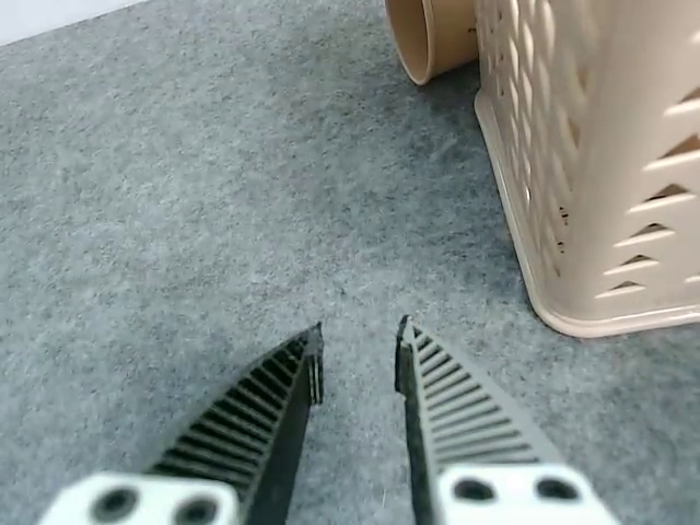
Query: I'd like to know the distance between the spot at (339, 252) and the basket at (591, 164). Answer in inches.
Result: About 5in
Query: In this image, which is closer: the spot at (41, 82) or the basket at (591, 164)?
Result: The basket at (591, 164)
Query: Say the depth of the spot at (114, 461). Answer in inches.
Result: About 8in
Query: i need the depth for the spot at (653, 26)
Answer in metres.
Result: About 0.08m
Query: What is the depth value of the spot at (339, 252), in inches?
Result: About 9in
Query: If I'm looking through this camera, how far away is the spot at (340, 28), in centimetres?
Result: About 32cm
